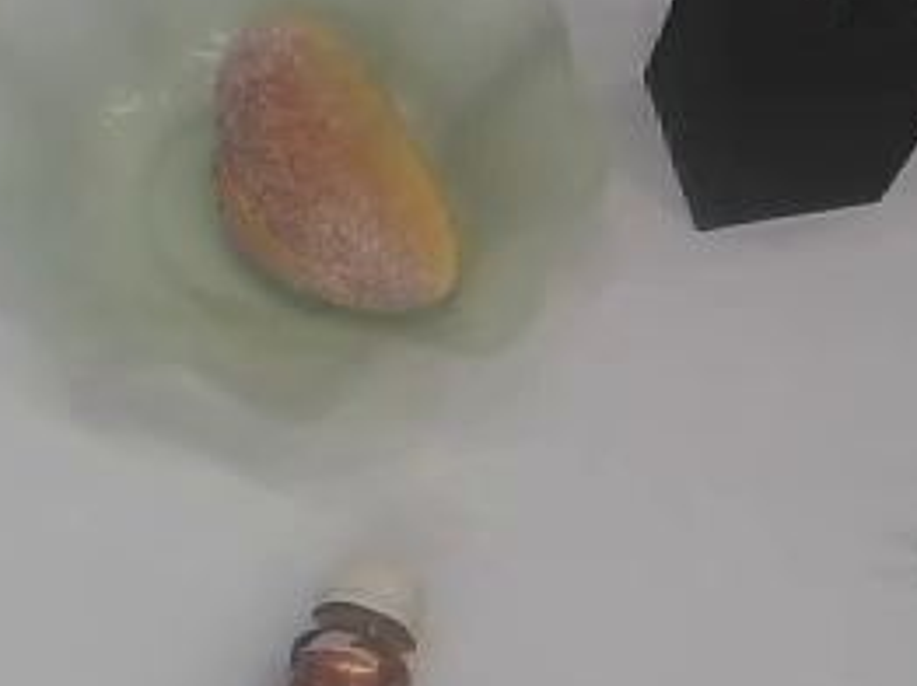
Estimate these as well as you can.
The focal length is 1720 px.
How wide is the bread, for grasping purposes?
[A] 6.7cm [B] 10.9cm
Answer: [A]
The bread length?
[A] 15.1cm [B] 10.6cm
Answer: [B]
